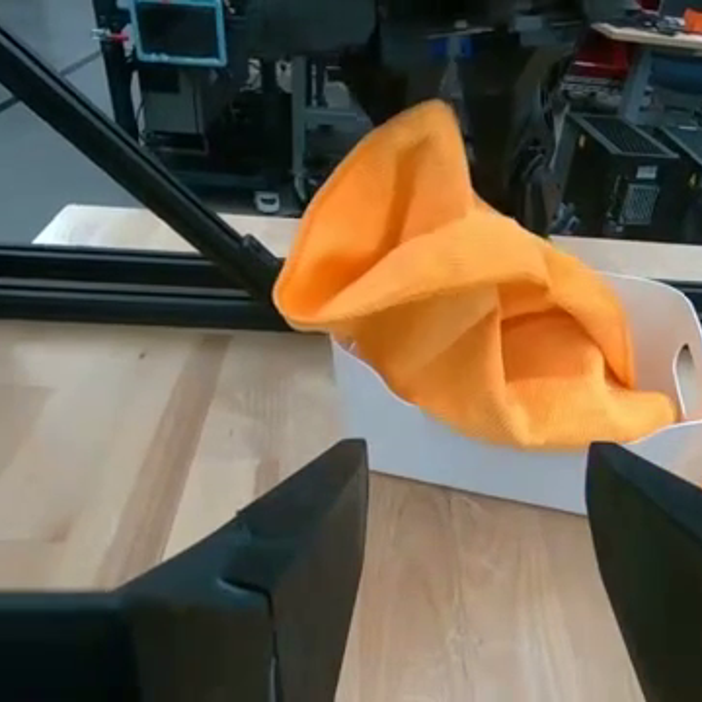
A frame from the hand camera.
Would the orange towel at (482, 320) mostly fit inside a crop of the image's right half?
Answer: Yes
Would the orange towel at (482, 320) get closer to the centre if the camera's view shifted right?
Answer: Yes
